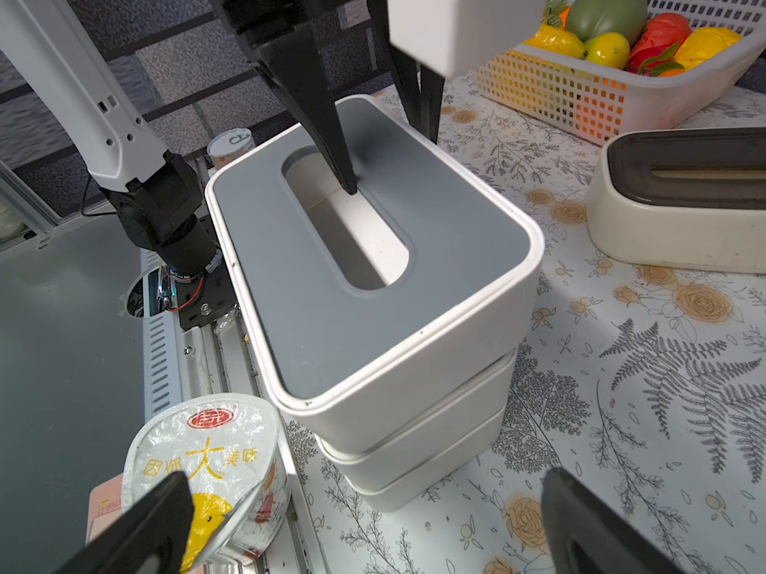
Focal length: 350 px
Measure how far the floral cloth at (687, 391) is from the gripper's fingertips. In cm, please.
31 centimetres.
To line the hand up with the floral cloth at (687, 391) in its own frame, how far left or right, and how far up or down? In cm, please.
Right 25 centimetres, down 10 centimetres.
